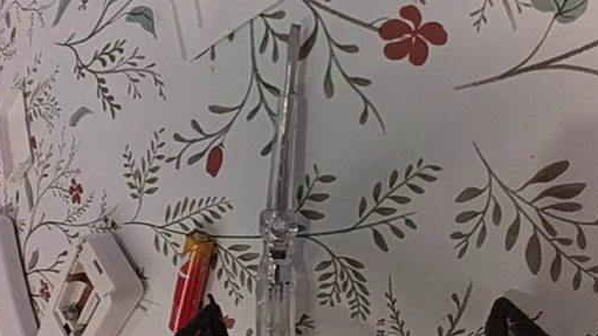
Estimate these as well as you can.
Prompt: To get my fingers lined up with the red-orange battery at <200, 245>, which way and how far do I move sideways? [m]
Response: Best guess: 0.053 meters left.

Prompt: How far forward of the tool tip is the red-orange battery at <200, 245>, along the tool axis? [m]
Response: The red-orange battery at <200, 245> is 0.034 meters ahead.

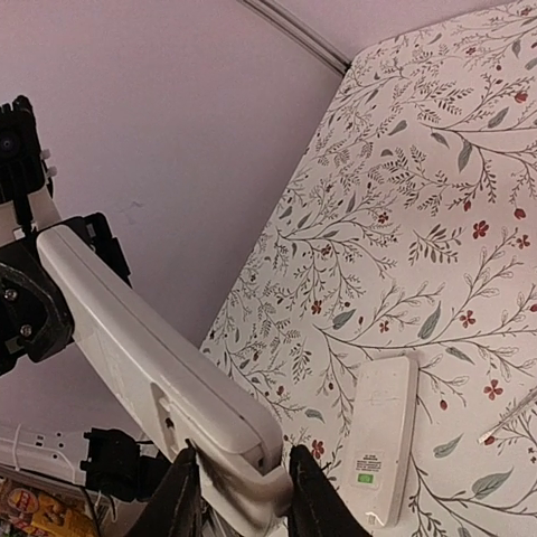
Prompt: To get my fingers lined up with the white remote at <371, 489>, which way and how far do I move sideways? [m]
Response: Best guess: 0.100 meters right.

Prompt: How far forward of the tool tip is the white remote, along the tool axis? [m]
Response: The white remote is 0.086 meters ahead.

